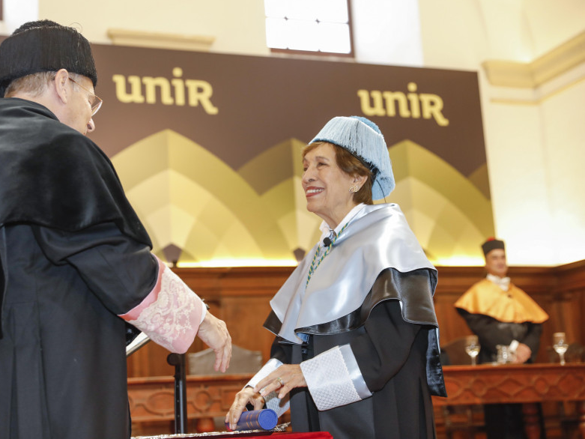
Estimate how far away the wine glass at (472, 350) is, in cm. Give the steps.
Edges: (472, 334), (472, 365)
True size ≈ 25.3 cm
Size in the image = 365 - 334 = 31 px
Focal length ≈ 750 px
Distance = focal length × true size / size in the image = 750 × 25.3 / 31 = 612.1 cm
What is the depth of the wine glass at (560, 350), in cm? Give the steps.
Edges: (560, 332), (560, 364)
True size ≈ 27.7 cm
Size in the image = 364 - 332 = 32 px
Distance = focal length × true size / size in the image = 750 × 27.7 / 32 = 649.2 cm
